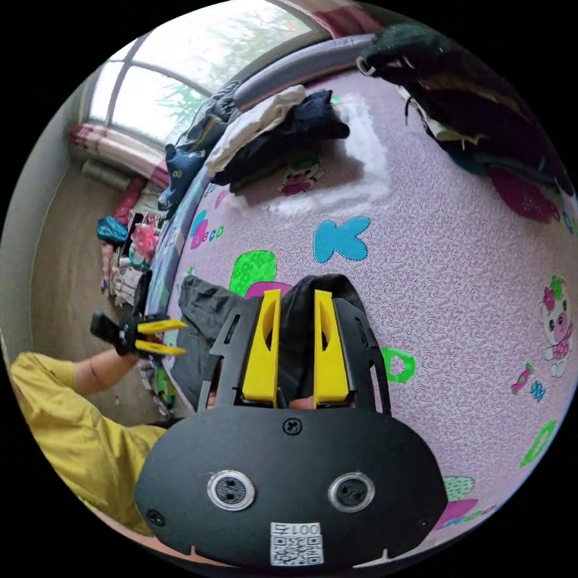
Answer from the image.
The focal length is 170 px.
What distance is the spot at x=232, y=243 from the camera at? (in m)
approximately 0.377 m

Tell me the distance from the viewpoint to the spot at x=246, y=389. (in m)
approximately 0.060 m

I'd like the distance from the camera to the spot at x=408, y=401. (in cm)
approximately 13.3 cm

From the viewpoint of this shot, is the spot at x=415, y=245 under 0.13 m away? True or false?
false

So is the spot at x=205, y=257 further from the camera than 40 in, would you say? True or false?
false

